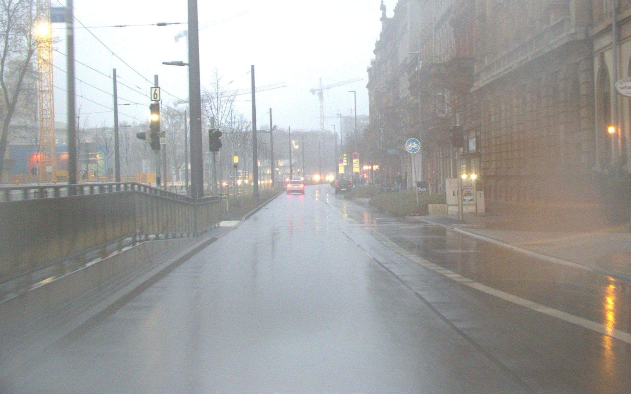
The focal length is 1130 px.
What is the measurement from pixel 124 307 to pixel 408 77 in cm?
3447

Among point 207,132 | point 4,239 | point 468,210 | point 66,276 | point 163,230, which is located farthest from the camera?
point 468,210

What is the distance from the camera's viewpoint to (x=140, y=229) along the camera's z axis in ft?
58.7

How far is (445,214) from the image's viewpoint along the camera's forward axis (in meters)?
45.1

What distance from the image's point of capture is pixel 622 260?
18.8 meters

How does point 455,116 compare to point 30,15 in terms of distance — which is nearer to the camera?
point 30,15

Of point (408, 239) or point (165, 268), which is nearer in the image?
point (165, 268)

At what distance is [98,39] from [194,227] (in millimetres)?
11845

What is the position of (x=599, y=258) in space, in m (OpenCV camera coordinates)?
(4.83, 1.09, 19.01)

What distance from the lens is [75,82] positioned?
14.4m

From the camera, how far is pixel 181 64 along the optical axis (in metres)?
32.6

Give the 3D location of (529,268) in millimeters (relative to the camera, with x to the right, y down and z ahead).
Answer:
(3644, 1264, 18995)

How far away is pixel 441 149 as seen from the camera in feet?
150

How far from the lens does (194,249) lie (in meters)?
21.2

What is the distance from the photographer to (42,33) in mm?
14248

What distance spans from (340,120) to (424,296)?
7.97 m

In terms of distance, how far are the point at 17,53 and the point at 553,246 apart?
41.1 feet

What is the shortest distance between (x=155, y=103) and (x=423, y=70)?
53.6ft

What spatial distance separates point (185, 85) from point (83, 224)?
64.5ft

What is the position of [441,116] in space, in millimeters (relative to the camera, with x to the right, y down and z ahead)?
(5214, -3101, 45878)

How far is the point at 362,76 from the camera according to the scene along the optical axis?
45864 mm

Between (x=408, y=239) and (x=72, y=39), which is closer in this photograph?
(x=72, y=39)

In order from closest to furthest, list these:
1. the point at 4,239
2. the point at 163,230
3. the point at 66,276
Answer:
the point at 4,239
the point at 66,276
the point at 163,230
